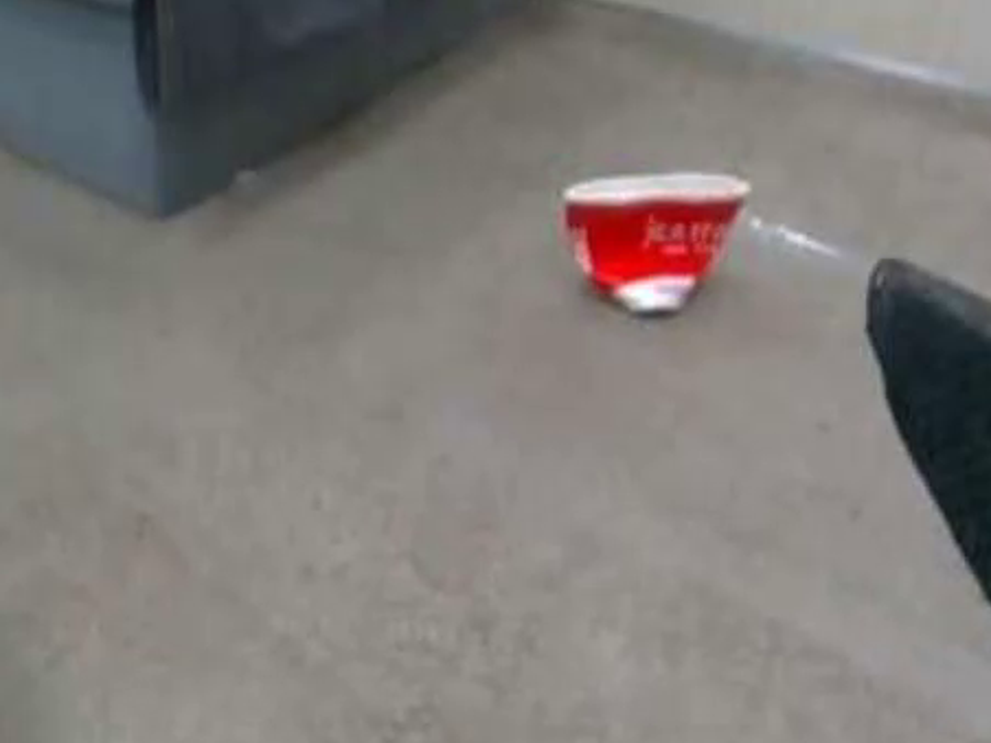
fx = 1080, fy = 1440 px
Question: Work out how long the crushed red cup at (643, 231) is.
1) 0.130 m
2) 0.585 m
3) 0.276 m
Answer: 1

